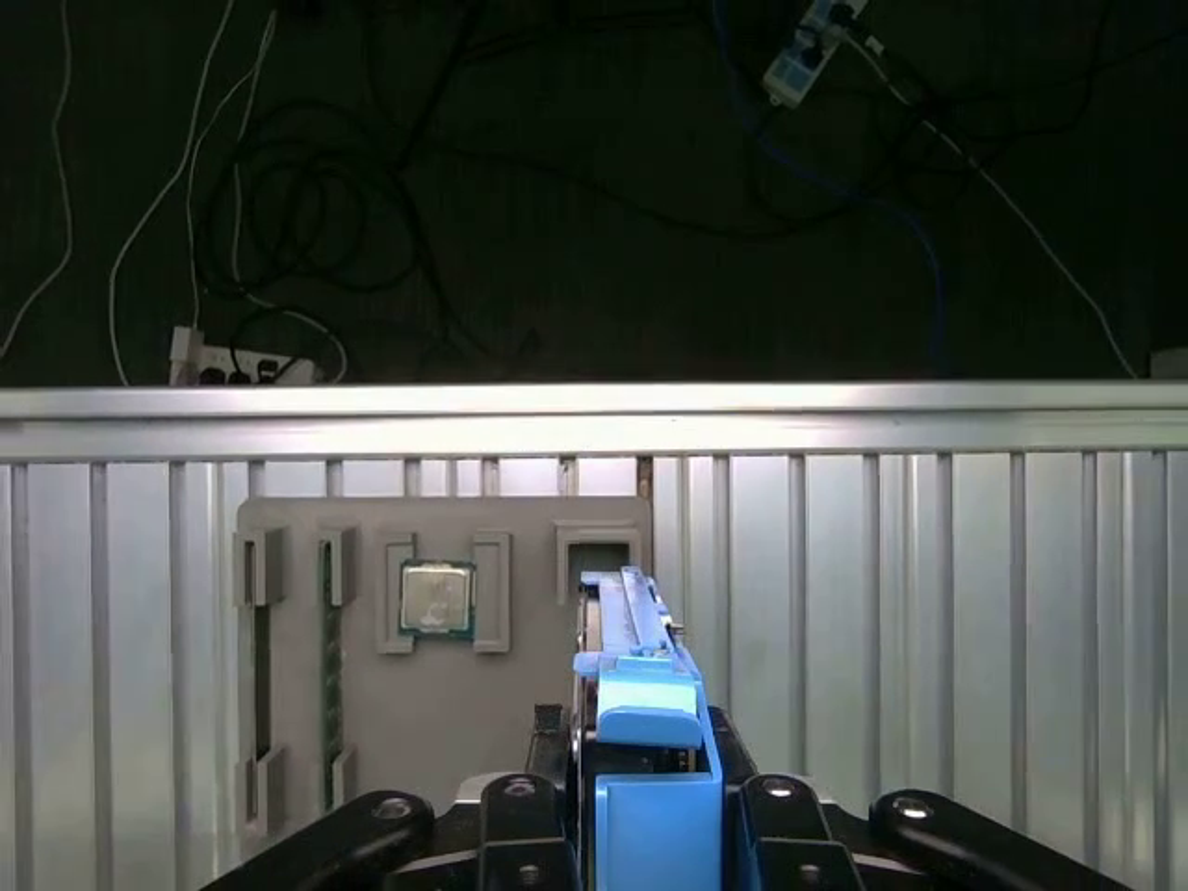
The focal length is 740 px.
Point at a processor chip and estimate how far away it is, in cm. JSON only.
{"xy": [435, 589], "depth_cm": 35.7}
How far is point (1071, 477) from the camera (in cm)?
39.0
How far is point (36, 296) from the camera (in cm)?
120.5
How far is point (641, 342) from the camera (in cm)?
122.3
